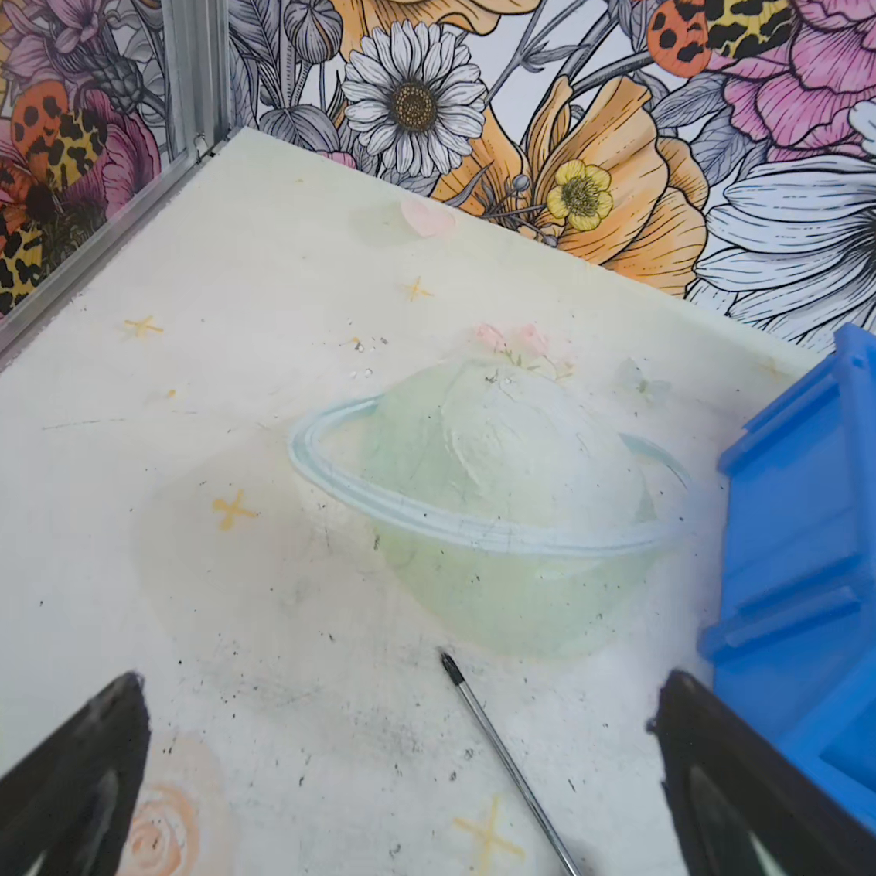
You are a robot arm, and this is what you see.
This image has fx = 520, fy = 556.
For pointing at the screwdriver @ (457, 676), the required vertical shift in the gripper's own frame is down.
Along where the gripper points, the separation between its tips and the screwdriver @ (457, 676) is 0.114 m.
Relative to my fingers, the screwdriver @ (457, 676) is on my right.
